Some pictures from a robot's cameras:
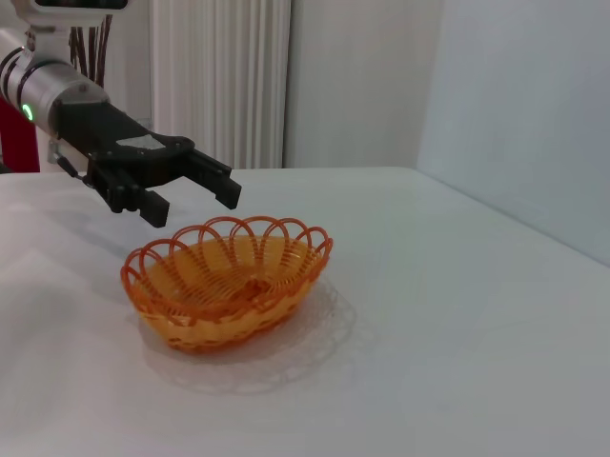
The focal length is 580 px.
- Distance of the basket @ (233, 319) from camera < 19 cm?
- Nope.
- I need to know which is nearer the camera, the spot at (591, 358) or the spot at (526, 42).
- The spot at (591, 358).
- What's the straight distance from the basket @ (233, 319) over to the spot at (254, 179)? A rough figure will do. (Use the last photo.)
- ~43 cm.
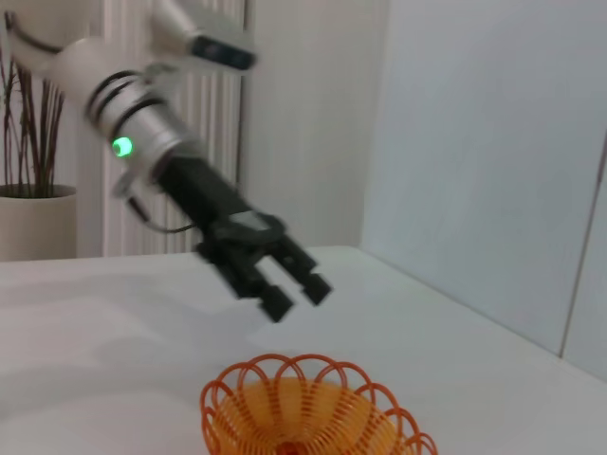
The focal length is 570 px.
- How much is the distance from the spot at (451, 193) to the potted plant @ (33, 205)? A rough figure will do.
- ~170 cm.
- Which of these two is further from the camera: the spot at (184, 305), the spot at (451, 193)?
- The spot at (451, 193).
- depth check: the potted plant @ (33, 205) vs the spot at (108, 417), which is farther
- The potted plant @ (33, 205).
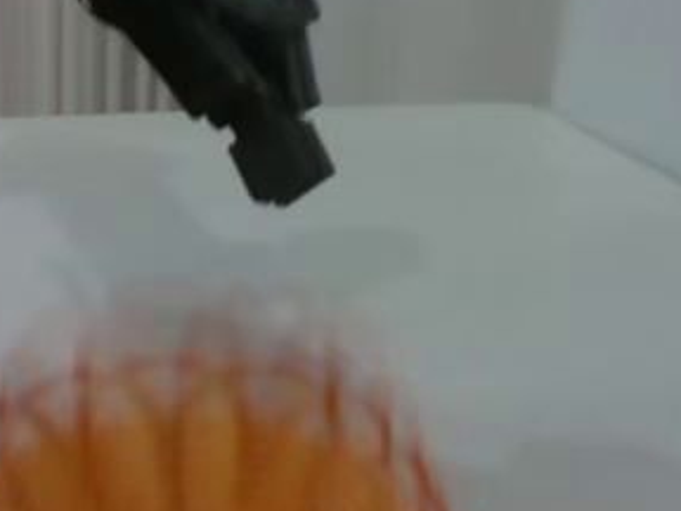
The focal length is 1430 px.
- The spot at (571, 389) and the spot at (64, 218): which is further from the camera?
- The spot at (64, 218).
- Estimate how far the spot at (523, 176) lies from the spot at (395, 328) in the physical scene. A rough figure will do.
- ~22 cm.
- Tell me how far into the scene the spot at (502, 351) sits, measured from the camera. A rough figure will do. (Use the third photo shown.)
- ~54 cm.
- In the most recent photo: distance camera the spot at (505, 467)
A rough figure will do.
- ~45 cm.
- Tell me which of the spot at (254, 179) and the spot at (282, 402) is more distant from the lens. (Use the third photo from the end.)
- The spot at (254, 179).
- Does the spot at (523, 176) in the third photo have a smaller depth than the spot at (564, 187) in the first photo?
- Nope.
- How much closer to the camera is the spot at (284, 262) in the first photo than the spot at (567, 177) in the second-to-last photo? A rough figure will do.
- 10 cm.
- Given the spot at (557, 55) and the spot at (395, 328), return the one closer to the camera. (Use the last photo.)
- The spot at (395, 328).
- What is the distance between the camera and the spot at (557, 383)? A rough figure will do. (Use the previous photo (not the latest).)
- ~50 cm.
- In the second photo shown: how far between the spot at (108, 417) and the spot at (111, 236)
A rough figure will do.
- ~166 cm.
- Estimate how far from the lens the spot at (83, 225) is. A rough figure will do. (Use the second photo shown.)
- ~204 cm.
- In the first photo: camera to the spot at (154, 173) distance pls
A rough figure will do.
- ~41 cm.
